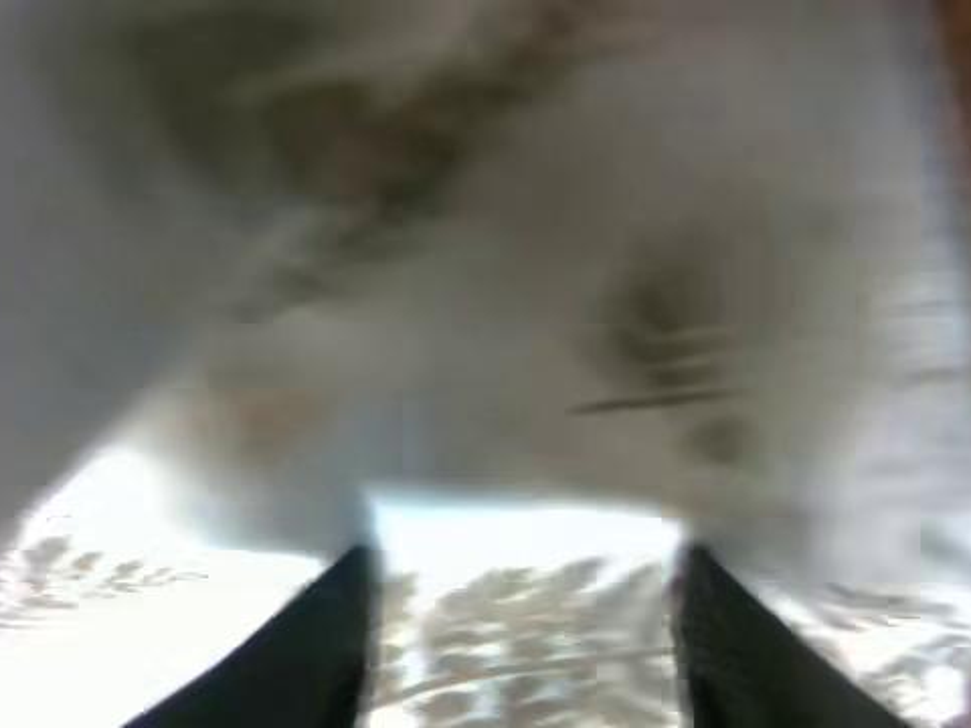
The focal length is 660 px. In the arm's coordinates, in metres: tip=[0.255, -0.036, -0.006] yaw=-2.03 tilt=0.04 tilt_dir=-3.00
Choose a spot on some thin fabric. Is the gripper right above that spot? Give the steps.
Thin fabric: at (597, 344)
Going straight down, the gripper lands at: (524, 581)
Gap right in the image ≈ 0.010 m
Gap up in the image ≈ 0.039 m
Image right, in the arm's axes = (cos(yaw), sin(yaw)) = (cos(-2.03), sin(-2.03)) = (-0.443, -0.896)
Image up, in the arm's axes = (-sin(yaw), cos(yaw)) = (0.896, -0.443)
Move = gap right × image right + gap up × image up = 0.010 × (-0.443, -0.896) + 0.039 × (0.896, -0.443) = (0.031, -0.026) m
Goal = tip + move = (0.255, -0.036) + (0.031, -0.026) = (0.286, -0.062) m
Distance to move = √(0.031² + (-0.026)²) = 0.040 m
Lined up (within 0.02 m)? 0.040 ≥ 0.02, so no
